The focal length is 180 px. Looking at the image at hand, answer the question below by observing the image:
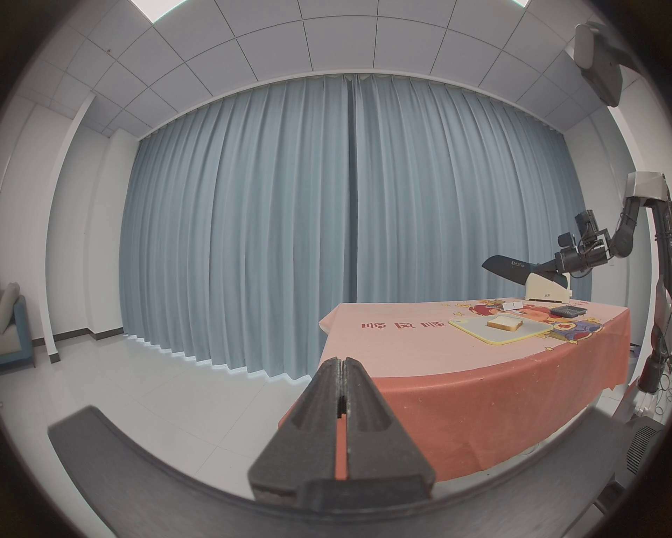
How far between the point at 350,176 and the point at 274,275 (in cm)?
93.5

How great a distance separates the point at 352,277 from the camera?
1.28 m

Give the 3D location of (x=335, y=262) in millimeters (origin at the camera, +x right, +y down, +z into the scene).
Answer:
(2, -37, 1273)

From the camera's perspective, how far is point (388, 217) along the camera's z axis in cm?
124.1

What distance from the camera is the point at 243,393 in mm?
1050

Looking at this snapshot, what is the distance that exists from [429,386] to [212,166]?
80.80 inches

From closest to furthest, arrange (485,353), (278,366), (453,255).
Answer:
(485,353)
(453,255)
(278,366)

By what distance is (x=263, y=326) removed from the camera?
4.377 feet

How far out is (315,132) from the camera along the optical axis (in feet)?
4.27

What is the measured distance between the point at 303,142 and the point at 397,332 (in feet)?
5.09

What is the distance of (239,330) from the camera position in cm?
135.2

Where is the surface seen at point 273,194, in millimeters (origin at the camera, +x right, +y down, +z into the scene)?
(-475, -558, 1291)

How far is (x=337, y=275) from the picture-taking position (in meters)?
1.26

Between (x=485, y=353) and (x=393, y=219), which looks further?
(x=393, y=219)

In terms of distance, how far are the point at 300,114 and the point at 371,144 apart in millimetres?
693

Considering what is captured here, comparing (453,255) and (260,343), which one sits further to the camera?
(260,343)

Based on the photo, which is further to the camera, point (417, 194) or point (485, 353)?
point (417, 194)

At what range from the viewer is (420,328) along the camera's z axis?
43.6cm

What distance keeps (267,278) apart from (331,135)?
1.26m

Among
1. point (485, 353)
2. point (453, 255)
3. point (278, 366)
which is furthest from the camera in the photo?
point (278, 366)

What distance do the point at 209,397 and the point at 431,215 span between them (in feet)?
6.76

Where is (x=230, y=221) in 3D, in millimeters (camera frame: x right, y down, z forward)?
(-867, -387, 1348)

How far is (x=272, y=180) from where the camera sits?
128.1cm
